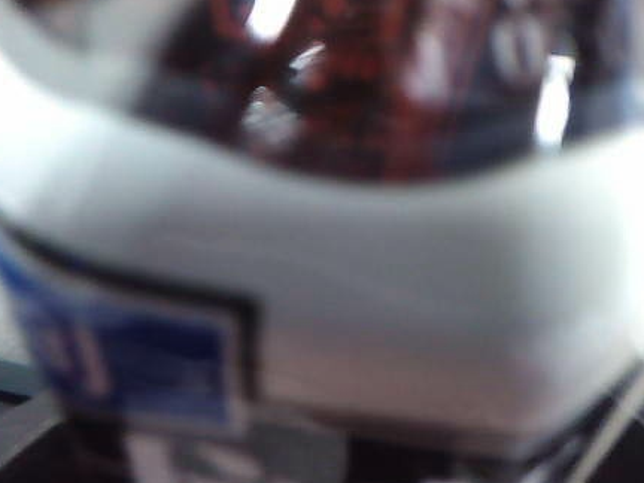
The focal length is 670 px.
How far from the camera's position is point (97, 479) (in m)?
0.109

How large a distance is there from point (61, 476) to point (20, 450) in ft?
0.041

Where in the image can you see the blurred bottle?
(352, 221)

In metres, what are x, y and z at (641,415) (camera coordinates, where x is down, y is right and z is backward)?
(0.024, 0.044, -0.094)

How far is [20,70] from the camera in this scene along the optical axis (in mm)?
318

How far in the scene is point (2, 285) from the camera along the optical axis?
0.239 meters

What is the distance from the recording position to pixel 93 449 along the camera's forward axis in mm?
106

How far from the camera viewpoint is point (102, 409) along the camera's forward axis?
0.107m

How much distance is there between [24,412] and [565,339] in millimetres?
236

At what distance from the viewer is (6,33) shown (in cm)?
33.7

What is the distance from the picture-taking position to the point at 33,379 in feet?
0.678

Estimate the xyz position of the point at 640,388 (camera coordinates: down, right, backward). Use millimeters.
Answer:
(48, 104, -220)

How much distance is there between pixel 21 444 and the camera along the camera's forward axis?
0.292ft
